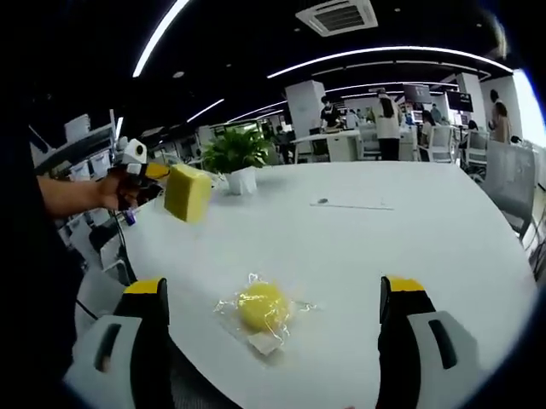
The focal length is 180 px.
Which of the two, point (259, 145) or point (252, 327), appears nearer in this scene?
point (252, 327)

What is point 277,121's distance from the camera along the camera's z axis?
5595mm

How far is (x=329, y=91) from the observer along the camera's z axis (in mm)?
5161

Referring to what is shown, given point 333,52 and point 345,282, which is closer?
point 345,282

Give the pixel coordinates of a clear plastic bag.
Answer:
[260, 308]

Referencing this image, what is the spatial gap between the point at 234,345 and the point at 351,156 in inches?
127.37

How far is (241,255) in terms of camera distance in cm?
44.1

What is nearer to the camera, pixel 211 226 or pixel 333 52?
pixel 211 226

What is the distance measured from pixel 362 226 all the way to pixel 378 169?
0.549 metres

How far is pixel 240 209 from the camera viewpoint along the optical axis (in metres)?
0.738

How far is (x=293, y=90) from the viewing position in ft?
15.562

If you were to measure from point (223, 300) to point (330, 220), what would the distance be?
35.0cm

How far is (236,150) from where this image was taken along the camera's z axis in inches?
31.37

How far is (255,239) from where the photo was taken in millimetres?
495

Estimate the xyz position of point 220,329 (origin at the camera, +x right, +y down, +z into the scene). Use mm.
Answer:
(-92, 219, 241)

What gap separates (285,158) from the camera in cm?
471.9

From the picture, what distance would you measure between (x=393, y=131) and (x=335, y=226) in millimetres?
2316

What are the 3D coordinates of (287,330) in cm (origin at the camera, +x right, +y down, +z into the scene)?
(2.1, 19.7, 22.4)
